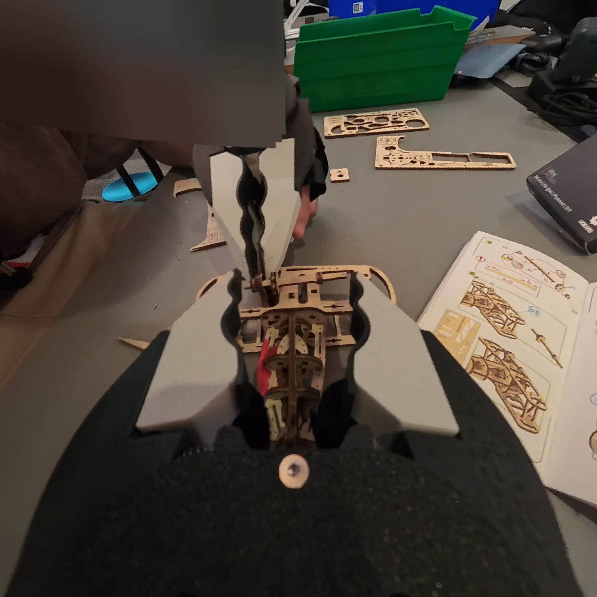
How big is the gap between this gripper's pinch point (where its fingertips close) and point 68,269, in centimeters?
29.7

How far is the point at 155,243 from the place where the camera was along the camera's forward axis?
0.287m

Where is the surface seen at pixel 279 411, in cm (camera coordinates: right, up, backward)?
(-1.0, -5.7, -12.7)

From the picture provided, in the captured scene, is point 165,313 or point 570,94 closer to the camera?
point 165,313

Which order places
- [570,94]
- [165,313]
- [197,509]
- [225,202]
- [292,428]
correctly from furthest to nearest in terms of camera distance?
[570,94] → [165,313] → [225,202] → [292,428] → [197,509]

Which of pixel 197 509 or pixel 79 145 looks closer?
pixel 197 509

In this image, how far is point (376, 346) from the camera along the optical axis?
0.084 meters

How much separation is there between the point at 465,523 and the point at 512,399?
138mm

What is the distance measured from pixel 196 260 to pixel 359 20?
650mm

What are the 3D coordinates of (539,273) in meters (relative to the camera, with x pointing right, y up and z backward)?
(0.185, 0.019, -0.192)

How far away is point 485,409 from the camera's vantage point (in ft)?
0.213

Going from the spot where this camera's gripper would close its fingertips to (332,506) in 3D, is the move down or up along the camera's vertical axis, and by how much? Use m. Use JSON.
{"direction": "down", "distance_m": 0.052}

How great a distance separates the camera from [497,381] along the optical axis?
0.147m

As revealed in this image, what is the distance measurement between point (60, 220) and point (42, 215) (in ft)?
0.105

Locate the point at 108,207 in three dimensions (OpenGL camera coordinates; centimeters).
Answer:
(-27.6, 13.3, -36.4)

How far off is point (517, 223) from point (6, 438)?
456 mm

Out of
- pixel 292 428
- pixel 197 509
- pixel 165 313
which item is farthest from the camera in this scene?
pixel 165 313

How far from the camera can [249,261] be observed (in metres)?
0.164

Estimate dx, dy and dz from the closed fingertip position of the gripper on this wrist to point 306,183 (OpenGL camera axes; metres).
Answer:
(0.007, 0.072, -0.039)

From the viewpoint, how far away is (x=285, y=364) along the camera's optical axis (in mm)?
137

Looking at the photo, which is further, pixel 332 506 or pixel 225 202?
pixel 225 202

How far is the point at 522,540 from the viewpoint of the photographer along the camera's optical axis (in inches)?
1.73

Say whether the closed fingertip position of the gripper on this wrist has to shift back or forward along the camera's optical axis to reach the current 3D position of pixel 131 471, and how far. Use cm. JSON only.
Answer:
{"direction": "back", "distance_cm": 9.9}

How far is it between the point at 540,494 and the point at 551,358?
6.11 inches

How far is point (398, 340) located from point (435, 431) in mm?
31

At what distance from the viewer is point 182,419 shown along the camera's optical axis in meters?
0.063

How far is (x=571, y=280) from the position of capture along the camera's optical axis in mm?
192
